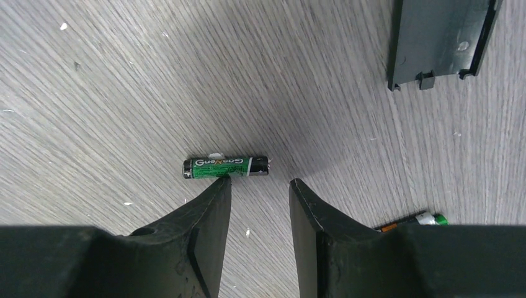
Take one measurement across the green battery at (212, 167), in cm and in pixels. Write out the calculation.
Physical size ≈ 4.5 cm
Endpoints: (182, 168), (268, 166)
Size in pixels = √((268 − 182)² + (168 − 166)²) = 86 px
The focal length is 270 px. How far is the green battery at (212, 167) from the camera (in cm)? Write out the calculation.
Depth = focal length × physical size ÷ size in pixels = 270 × 4.5 ÷ 86 = 14.1 cm
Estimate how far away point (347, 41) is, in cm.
11.2
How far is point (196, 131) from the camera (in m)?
0.13
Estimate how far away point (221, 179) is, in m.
0.13
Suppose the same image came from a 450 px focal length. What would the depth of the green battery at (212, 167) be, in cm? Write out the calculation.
Depth = focal length × physical size ÷ size in pixels = 450 × 4.5 ÷ 86 = 23.5 cm
